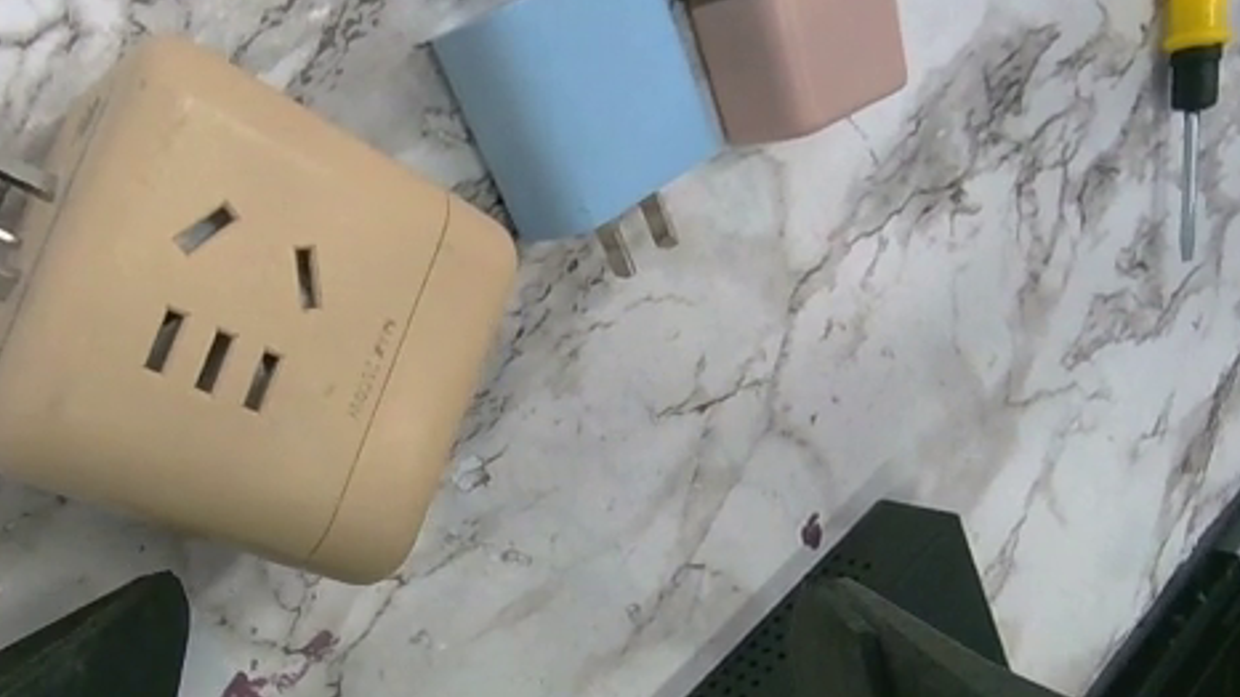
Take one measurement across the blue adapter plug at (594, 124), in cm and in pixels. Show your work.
True span ≈ 4.3 cm
Edges: (491, 171), (695, 79)
Apparent span = √((695 − 491)² + (171 − 79)²) = 224 px
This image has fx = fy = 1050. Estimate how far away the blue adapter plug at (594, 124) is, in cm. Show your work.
Distance = focal length × true span / apparent span = 1050 × 4.3 / 224 = 20.2 cm
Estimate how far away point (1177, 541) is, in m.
0.388
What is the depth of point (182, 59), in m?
0.122
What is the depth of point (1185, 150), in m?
0.340
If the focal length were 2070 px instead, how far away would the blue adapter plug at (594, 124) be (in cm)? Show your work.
Distance = focal length × true span / apparent span = 2070 × 4.3 / 224 = 39.7 cm
